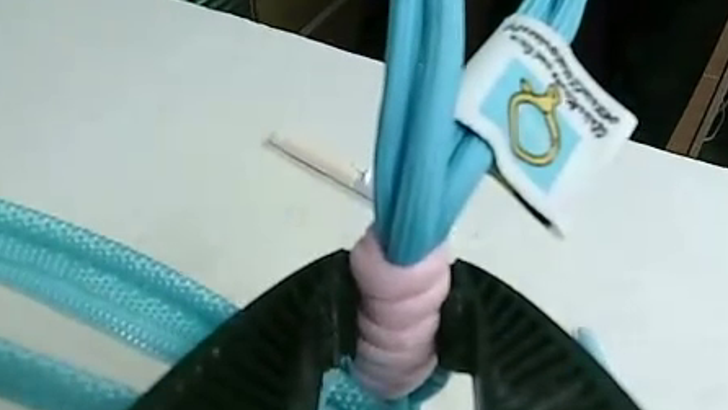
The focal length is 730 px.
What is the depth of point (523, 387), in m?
0.10
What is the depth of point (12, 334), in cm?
31.5
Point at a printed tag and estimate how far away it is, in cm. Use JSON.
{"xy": [546, 113], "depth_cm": 13.8}
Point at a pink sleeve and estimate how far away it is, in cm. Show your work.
Position in the image: (395, 325)
Endpoints: (357, 309), (439, 323)
Size in pixels = √((439 − 357)² + (323 − 309)²) = 83 px
True size ≈ 1.5 cm
Depth = focal length × true size / size in pixels = 730 × 1.5 / 83 = 13.2 cm
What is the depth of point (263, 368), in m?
0.10
